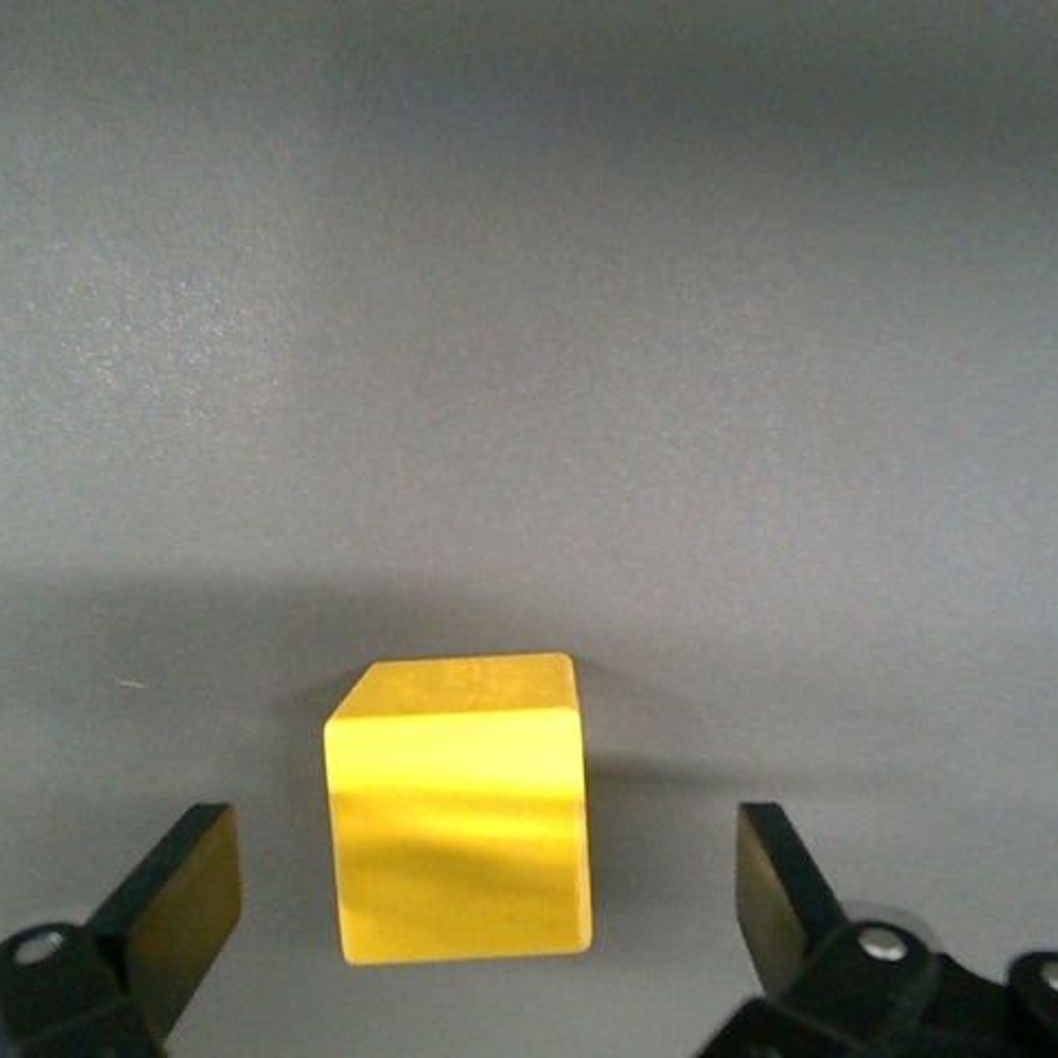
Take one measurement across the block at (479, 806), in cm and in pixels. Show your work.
Physical size ~ 4.8 cm
Edges: (330, 815), (586, 801)
Size in pixels = sqrt((586 - 330)**2 + (815 - 801)**2) = 256 px
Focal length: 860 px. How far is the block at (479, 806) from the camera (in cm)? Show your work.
Distance = focal length * physical size / size in pixels = 860 * 4.8 / 256 = 16.1 cm
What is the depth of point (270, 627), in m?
0.208
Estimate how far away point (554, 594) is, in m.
0.209
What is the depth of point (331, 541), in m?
0.207
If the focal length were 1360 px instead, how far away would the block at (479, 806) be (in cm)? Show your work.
Distance = focal length * physical size / size in pixels = 1360 * 4.8 / 256 = 25.5 cm
